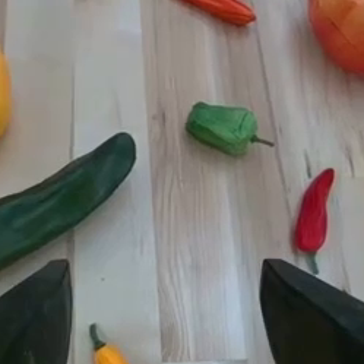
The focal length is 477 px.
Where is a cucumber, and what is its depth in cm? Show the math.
Pixel: (18, 218)
Opposite edges: (13, 195), (39, 246)
Size in the image = sqrt((39 - 13)^2 + (246 - 195)^2) = 57 px
Real size ≈ 2.9 cm
Distance = focal length * real size / size in the image = 477 * 2.9 / 57 = 24.3 cm
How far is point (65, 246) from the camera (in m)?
0.26
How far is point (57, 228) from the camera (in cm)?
23.2
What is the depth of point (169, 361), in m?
0.24
